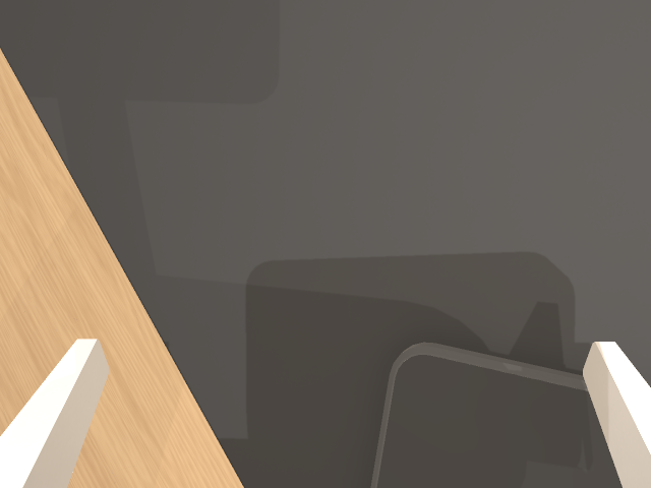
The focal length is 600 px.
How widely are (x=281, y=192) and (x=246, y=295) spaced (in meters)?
0.033

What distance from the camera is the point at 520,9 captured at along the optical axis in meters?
0.155

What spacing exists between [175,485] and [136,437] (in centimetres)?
9.6

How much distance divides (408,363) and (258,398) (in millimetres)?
51

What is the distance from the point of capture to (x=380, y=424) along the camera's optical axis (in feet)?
0.562

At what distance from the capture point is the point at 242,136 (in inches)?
7.18

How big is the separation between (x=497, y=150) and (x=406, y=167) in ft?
0.082

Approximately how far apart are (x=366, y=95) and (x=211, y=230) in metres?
0.063

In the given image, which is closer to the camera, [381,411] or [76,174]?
[381,411]

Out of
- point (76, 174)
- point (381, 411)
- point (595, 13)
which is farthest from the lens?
point (76, 174)

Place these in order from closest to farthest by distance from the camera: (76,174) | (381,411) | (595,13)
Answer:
(595,13) → (381,411) → (76,174)

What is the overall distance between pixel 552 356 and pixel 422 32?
9.4cm

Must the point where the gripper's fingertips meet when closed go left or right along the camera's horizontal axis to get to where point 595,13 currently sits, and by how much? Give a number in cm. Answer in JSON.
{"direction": "right", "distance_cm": 6.3}

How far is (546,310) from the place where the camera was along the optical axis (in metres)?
0.156

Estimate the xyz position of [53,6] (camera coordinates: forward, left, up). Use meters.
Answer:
(0.203, 0.090, 0.079)

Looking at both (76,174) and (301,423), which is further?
(76,174)

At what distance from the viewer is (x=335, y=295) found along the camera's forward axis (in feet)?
0.572

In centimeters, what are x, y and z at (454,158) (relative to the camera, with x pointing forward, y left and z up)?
(16.2, -3.5, 2.3)

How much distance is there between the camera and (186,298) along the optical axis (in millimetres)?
191

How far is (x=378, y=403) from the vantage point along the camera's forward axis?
0.562ft

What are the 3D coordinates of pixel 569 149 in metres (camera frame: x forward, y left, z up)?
(0.152, -0.062, 0.024)

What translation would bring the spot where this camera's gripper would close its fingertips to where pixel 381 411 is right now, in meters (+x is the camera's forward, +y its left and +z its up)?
(0.035, -0.011, -0.022)

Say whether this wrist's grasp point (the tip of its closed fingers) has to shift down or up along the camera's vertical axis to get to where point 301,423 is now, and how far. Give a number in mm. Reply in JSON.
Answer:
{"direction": "down", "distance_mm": 28}

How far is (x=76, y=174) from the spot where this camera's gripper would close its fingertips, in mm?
120

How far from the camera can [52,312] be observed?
1.000 m

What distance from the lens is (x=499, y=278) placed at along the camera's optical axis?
159 millimetres
